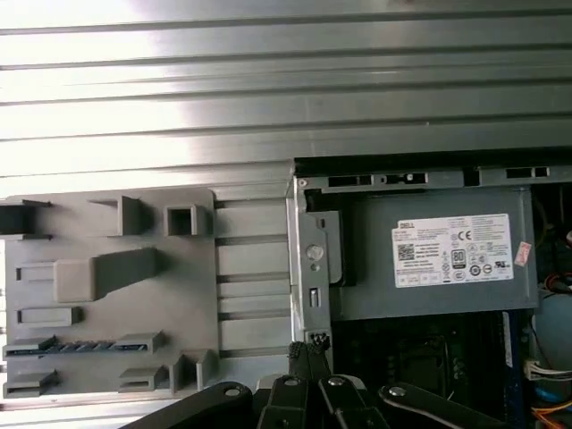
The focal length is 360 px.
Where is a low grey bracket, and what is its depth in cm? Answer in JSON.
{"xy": [32, 384], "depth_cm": 33.8}
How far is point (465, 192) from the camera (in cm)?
22.6
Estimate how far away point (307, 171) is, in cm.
21.1
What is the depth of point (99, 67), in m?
0.38
